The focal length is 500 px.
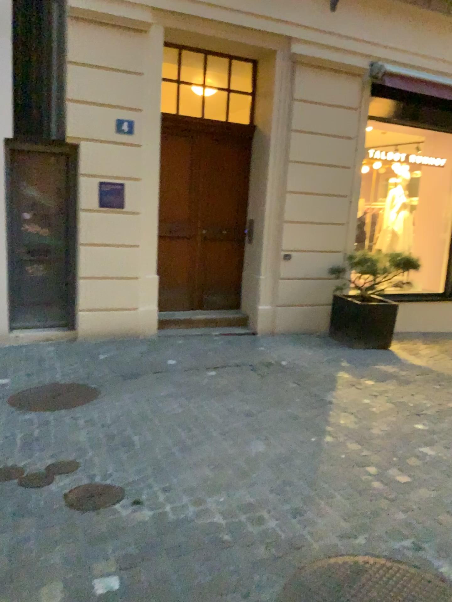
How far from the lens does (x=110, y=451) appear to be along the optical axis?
3.04m

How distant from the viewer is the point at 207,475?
2758 millimetres

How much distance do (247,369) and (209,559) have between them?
9.81 ft

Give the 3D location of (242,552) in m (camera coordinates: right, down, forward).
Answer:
(0.07, 1.07, 2.08)

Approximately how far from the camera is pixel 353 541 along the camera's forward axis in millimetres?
2180

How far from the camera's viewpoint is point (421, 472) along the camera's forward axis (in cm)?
291

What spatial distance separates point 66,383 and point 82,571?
8.46 feet

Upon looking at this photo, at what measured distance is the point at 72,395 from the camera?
13.3ft

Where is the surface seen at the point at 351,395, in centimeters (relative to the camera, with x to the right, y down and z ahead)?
(108, 87, 433)

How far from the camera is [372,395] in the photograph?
14.3 ft

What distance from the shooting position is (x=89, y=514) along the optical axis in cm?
233

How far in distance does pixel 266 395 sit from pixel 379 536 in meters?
2.03

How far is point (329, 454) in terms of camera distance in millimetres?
3098

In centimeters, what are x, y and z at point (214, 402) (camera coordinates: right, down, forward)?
(-9, 85, 399)

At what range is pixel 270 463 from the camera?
2.93 m

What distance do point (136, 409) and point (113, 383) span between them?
0.69 meters
